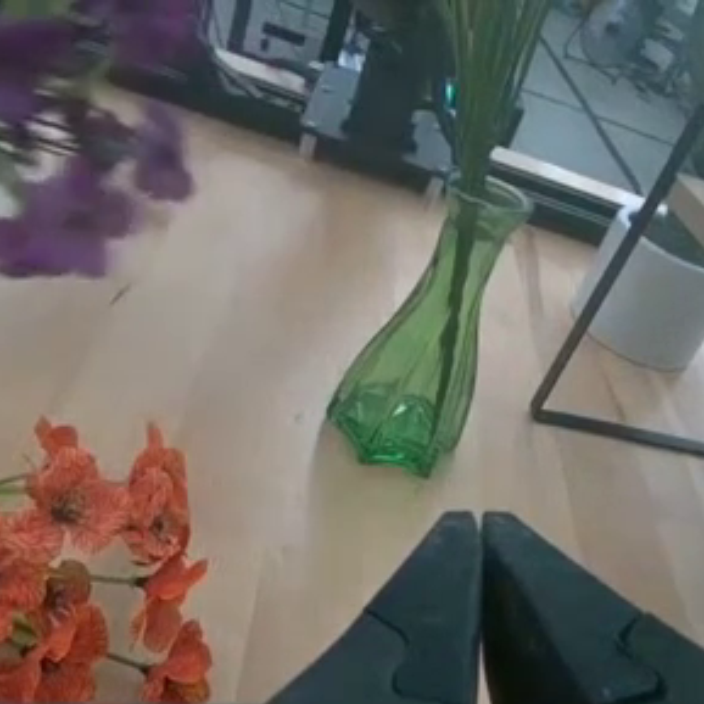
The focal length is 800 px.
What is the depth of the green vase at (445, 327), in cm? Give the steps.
True size: about 13.5 cm
Edges: (370, 462), (522, 192)
Size in pixels = sqrt((522 - 370)^2 + (462 - 192)^2) = 310 px
Depth = focal length * true size / size in pixels = 800 * 13.5 / 310 = 34.8 cm
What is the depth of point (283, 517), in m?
0.320
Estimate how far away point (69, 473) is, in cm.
22.3
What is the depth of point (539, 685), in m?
0.077
